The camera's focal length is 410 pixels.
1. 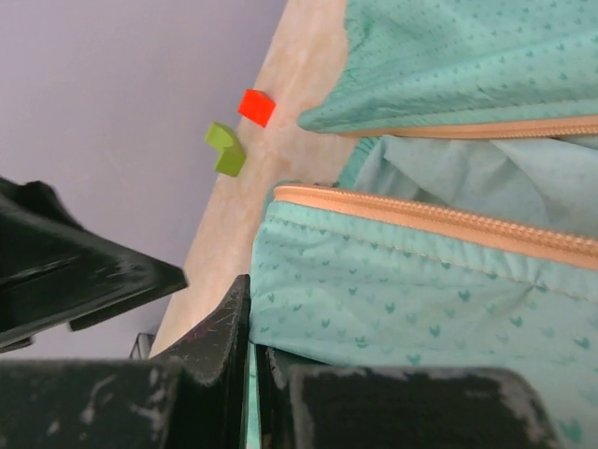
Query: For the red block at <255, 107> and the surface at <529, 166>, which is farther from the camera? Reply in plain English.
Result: The red block at <255, 107> is deeper.
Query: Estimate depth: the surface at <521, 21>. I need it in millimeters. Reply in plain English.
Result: That's 174 mm.
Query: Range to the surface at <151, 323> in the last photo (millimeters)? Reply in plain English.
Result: Somewhere near 576 mm.
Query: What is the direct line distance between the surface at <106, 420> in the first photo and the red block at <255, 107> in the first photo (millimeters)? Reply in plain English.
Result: The distance is about 384 mm.
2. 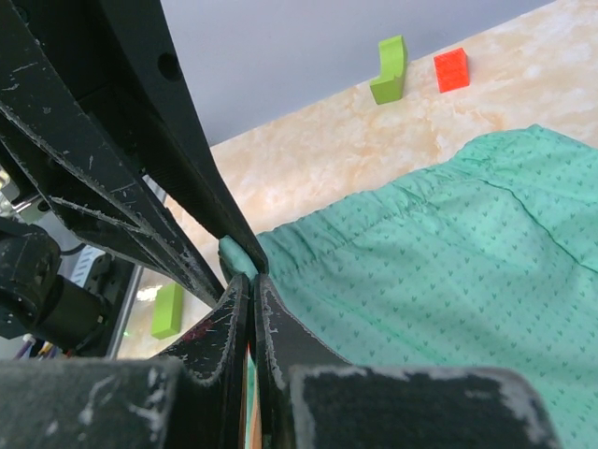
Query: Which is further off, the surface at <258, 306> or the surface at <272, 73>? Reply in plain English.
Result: the surface at <272, 73>
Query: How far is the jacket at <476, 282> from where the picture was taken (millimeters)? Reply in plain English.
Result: Somewhere near 197 mm.
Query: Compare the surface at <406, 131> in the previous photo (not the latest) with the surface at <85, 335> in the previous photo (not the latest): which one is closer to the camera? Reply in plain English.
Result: The surface at <406, 131> in the previous photo (not the latest).
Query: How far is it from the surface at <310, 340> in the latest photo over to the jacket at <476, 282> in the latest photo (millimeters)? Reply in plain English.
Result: approx 137 mm
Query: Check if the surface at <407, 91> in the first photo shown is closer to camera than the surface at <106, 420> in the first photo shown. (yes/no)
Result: no
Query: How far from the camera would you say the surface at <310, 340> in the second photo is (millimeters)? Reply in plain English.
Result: 86 mm, roughly.
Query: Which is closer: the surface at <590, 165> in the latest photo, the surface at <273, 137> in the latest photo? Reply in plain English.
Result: The surface at <590, 165> in the latest photo is closest.
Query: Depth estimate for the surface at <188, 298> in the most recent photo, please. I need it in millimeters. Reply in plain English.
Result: The camera is 391 mm from the surface at <188, 298> in the most recent photo.
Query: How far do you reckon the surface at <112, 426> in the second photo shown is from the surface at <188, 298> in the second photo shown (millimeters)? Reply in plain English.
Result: Around 380 mm.
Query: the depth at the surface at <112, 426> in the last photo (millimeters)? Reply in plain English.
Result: 29 mm or so.
